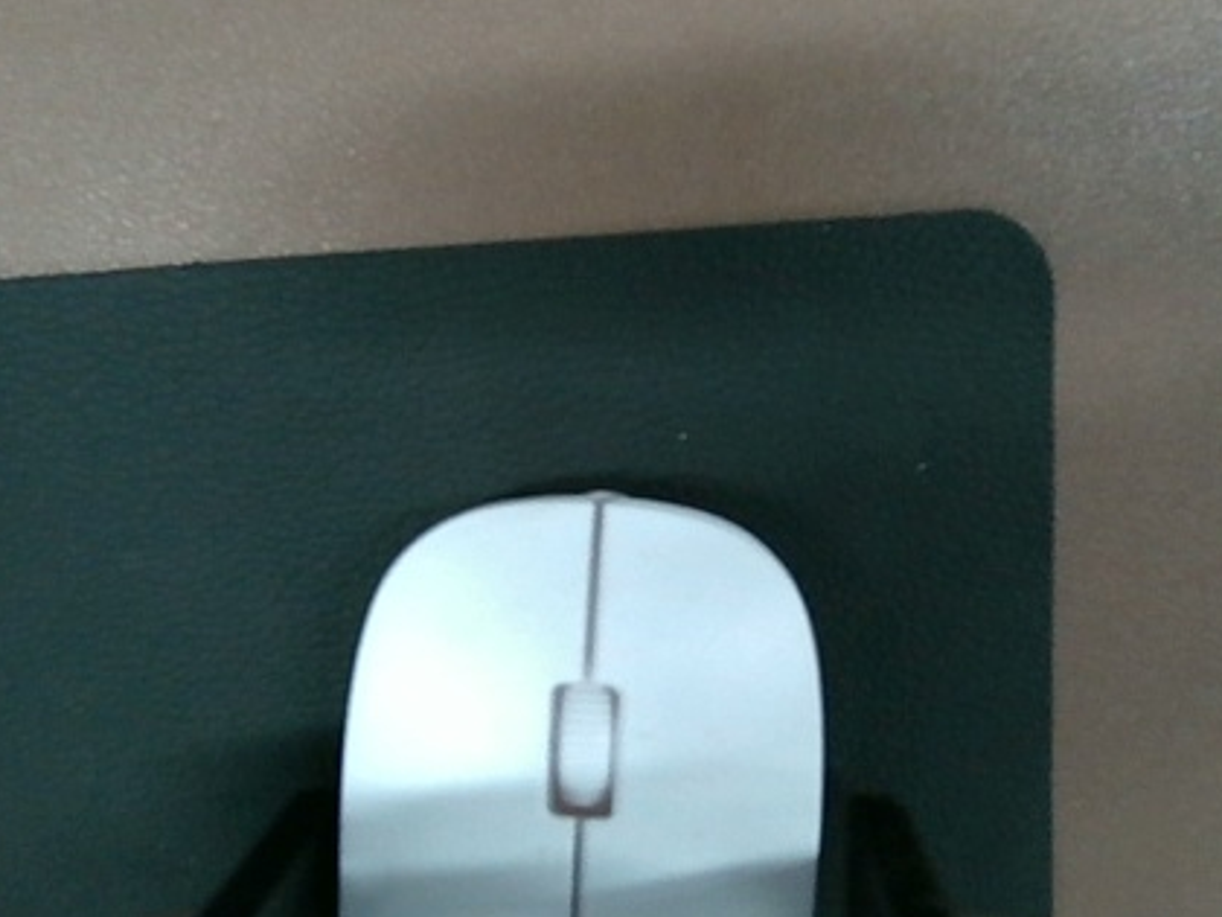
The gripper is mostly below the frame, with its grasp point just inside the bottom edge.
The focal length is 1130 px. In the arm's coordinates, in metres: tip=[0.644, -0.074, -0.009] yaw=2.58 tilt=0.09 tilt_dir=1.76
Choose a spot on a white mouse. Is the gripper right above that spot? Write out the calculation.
White mouse: at (583, 735)
Where the gripper would land: (596, 878)
Offset right in the picture ≈ 0.000 m
Offset up in the picture ≈ 0.034 m
Picture right, in the arm's axes = (cos(yaw), sin(yaw)) = (cos(2.58), sin(2.58)) = (-0.846, 0.533)
Picture up, in the arm's axes = (-sin(yaw), cos(yaw)) = (-0.533, -0.846)
Move = offset right * picture right + offset up * picture up = 0.000 * (-0.846, 0.533) + 0.034 * (-0.533, -0.846) = (-0.018, -0.029) m
Target = tip + move = (0.644, -0.074) + (-0.018, -0.029) = (0.626, -0.103) m
Distance to move = sqrt((-0.018)^2 + (-0.029)^2) = 0.034 m
Lined up (within 0.02 m)? 0.034 >= 0.02, so no
